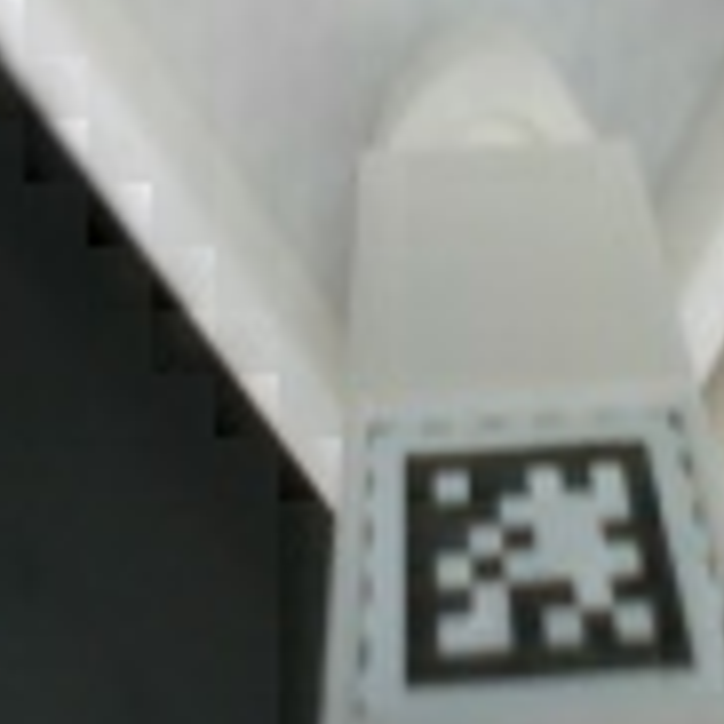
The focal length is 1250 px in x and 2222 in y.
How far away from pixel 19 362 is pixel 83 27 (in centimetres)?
4.0

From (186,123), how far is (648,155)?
6.5 cm

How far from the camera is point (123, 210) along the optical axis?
15.2cm

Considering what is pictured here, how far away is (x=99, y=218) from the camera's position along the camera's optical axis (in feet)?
0.597

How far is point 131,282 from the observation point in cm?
18.3

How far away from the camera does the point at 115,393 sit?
0.608 feet

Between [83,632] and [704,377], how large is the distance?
93mm

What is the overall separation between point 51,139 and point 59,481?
2.8 cm

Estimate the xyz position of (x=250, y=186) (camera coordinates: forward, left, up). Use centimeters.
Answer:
(17.8, 1.6, 1.4)

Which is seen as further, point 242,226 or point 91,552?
point 91,552

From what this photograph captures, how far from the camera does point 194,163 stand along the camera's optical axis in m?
0.164

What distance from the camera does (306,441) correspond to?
15.6cm

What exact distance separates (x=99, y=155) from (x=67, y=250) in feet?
0.110

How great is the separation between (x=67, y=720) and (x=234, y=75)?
0.199ft

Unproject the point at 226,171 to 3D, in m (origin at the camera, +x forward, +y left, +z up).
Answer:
(0.176, 0.019, 0.015)

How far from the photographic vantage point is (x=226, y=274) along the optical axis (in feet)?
0.503

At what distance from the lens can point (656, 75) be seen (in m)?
0.175

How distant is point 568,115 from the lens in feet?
0.559

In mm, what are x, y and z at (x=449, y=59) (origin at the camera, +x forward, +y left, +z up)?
(174, -12, 24)
